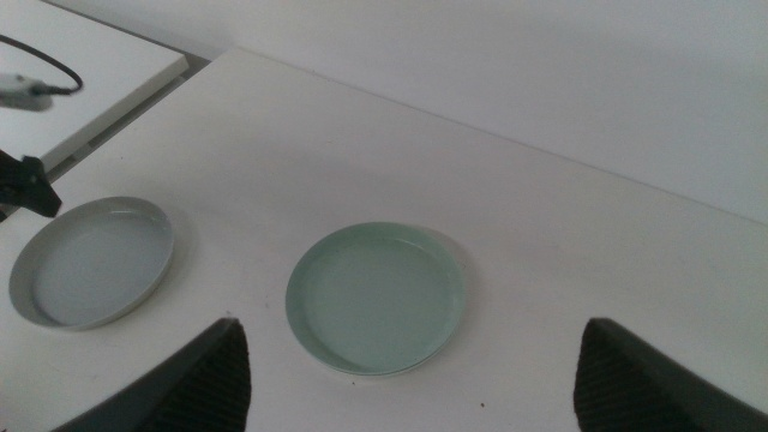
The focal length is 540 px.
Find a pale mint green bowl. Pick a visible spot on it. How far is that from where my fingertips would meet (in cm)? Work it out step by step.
Where the fingertips would meet: at (409, 365), depth ≈ 11.9 cm
Pale mint green bowl: at (375, 295), depth ≈ 57.8 cm
Ahead = object depth − fingertip depth = 57.8 − 11.9 = 45.9 cm
Right of the fingertips ≈ -0.8 cm
Down from the fingertips ≈ 5.0 cm
Distance = √(ahead² + right² + down²) = √(45.9² + (-0.8)² + 5.0²) = 46.2 cm
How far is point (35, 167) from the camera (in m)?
0.539
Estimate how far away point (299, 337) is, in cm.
53.5
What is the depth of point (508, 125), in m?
0.705
